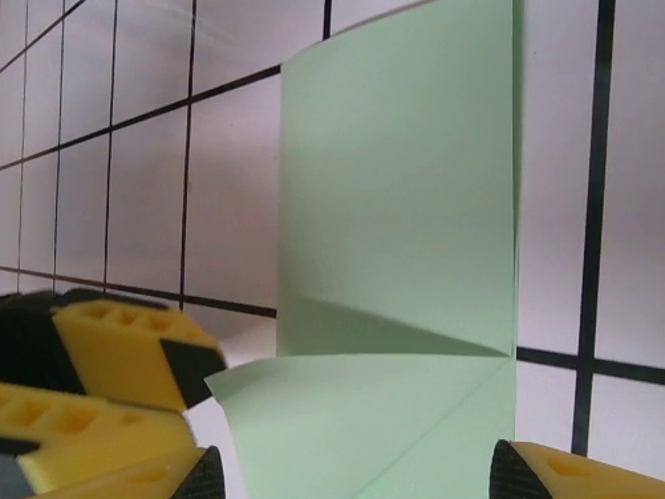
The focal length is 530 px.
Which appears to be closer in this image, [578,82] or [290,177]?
[578,82]

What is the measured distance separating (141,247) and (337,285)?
16.0 cm

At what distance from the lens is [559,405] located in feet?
0.425

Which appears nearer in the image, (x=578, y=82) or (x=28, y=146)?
(x=578, y=82)

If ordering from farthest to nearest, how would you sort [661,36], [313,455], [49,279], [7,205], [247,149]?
[7,205] > [49,279] > [247,149] > [313,455] > [661,36]

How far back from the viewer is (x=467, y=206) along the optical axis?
152mm

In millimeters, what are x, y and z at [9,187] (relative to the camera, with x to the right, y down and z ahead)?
(-311, -59, 515)

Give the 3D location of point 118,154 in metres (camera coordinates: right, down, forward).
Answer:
(-0.133, -0.059, 0.332)

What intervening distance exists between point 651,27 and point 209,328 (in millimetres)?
204

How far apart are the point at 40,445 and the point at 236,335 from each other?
4.44 inches

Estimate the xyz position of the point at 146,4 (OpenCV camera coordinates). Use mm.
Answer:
(-107, -141, 312)

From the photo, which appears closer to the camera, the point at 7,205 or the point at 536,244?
the point at 536,244

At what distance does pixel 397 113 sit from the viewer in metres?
0.173

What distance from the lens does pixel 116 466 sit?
0.421ft

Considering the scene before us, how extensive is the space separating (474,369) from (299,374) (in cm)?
7.7

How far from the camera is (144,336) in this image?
0.583 feet

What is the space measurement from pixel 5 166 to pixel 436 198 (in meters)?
0.516

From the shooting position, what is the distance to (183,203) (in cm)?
27.0

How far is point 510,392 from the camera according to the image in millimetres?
139

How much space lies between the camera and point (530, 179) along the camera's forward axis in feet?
0.456

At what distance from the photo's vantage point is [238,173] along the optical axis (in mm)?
237

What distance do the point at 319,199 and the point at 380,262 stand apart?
3.9 centimetres

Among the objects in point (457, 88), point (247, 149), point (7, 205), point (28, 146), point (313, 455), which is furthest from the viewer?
point (7, 205)
